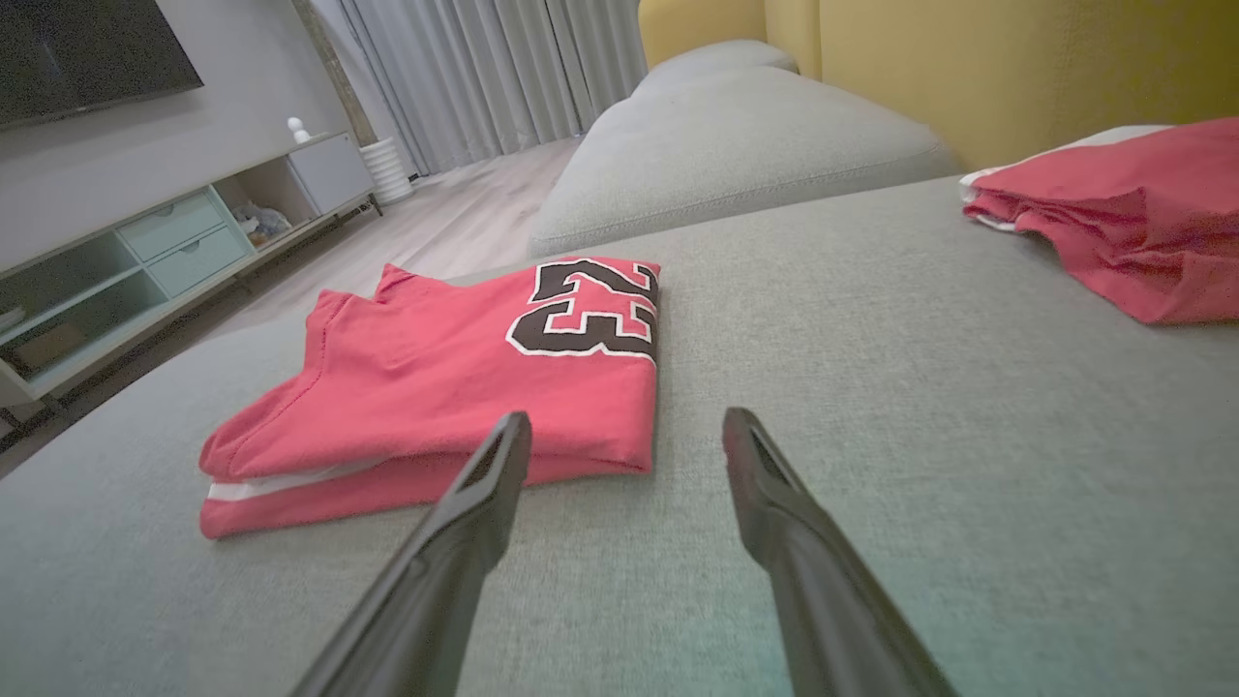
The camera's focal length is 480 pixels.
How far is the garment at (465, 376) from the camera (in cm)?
23.1
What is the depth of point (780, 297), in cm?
25.3
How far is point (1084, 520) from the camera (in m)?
0.132
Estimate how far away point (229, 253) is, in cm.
197.2
